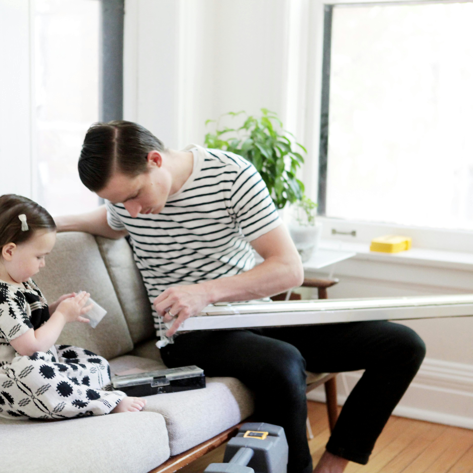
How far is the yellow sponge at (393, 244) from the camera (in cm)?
378.5
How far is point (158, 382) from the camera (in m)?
2.93
